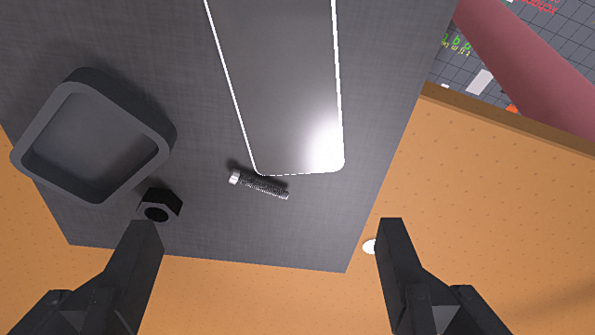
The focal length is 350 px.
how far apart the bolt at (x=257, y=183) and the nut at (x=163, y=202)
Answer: about 82 mm
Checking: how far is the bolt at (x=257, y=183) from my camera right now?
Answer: about 287 mm
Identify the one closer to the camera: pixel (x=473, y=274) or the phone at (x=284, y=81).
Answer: the phone at (x=284, y=81)
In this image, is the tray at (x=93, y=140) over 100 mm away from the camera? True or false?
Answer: true
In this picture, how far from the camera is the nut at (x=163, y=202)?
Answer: about 296 mm
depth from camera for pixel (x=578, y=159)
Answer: about 265 mm
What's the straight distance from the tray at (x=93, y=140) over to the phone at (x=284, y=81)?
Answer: about 158 mm
